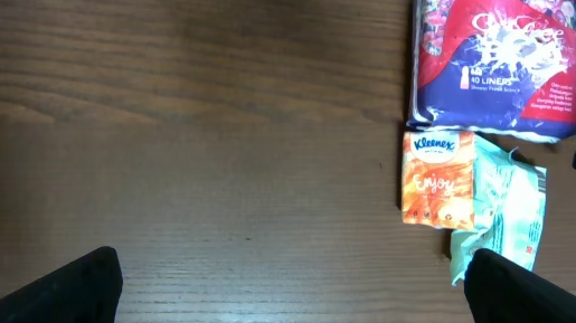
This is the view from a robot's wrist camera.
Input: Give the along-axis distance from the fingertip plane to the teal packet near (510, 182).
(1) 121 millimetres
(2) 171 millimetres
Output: (2) 171 millimetres
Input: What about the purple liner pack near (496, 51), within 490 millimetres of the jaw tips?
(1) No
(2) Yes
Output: (2) Yes
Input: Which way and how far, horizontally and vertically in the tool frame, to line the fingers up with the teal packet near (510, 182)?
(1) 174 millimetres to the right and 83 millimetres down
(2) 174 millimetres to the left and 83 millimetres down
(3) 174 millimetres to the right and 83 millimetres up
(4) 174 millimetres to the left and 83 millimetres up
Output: (1) 174 millimetres to the right and 83 millimetres down
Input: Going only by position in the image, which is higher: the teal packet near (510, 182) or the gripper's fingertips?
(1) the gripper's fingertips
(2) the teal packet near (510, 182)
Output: (2) the teal packet near (510, 182)
